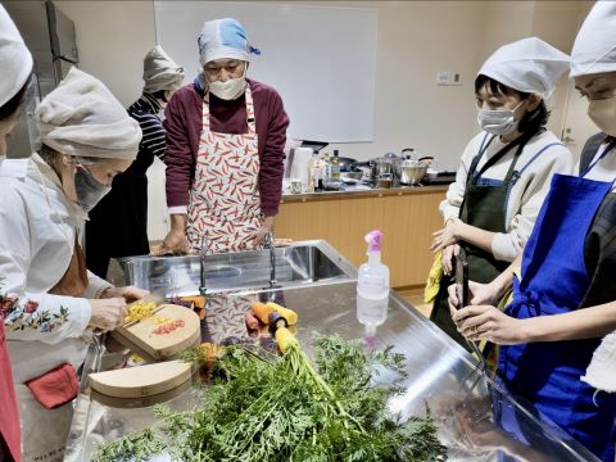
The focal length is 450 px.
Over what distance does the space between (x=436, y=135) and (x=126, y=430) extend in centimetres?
480

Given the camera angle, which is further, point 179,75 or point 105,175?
point 179,75

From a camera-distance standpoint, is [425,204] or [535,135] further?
[425,204]

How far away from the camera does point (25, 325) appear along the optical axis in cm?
92

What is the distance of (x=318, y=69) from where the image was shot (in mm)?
4471

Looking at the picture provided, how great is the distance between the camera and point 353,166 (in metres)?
3.92

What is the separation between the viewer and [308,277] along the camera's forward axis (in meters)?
1.73

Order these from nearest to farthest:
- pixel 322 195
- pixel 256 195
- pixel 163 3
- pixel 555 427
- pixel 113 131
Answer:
1. pixel 555 427
2. pixel 113 131
3. pixel 256 195
4. pixel 322 195
5. pixel 163 3

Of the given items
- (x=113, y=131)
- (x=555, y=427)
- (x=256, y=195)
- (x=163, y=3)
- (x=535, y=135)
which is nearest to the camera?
(x=555, y=427)

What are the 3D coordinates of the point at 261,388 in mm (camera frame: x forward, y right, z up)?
(800, -85, -282)

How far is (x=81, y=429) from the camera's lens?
83 cm

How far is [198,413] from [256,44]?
4.04 m

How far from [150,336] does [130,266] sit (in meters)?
0.57

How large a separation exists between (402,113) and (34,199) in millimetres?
4364

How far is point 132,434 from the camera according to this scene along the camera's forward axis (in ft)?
2.62

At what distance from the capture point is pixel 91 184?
1.15m

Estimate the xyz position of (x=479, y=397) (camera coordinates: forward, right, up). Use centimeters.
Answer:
(96, 36, -35)

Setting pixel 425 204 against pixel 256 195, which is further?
pixel 425 204

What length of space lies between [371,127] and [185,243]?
3.35 m

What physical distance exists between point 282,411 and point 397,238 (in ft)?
9.24

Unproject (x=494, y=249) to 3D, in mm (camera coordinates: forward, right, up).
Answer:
(1436, 585, -58)

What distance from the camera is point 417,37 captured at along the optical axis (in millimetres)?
4687

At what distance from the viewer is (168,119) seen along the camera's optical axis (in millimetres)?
1851
